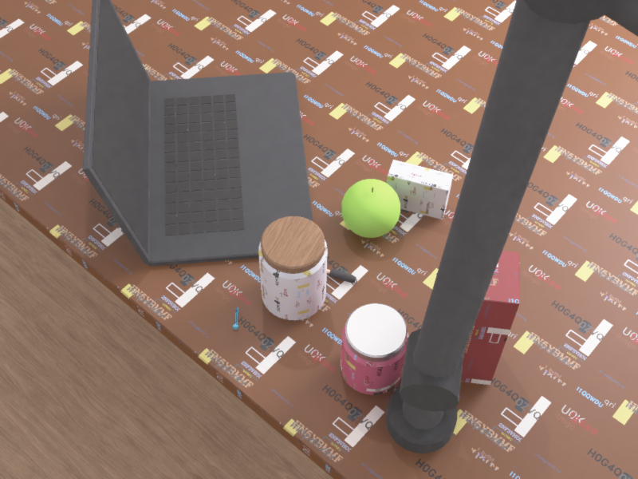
### Between pixel (x=52, y=9) and the plug at (x=341, y=275), which is further from where the shot was taken?
pixel (x=52, y=9)

### Which is at a greater distance from the camera, the laptop at (x=190, y=152) or the jar at (x=373, y=349)?
the laptop

### How far is pixel (x=282, y=198) from where the picture was taken, in feet? A rough figure will do.
4 ft

### 2 ft: is pixel (x=336, y=269) farther than that from the camera? True or false?
true

### what depth is pixel (x=174, y=187) at
I need it in feet. A rough figure will do.
4 ft

### Less than 3 ft between the lens and pixel (x=467, y=148)? True or false?
false

### How far back from the lens is pixel (x=151, y=164), in feet? A rough figure will do.
5 ft

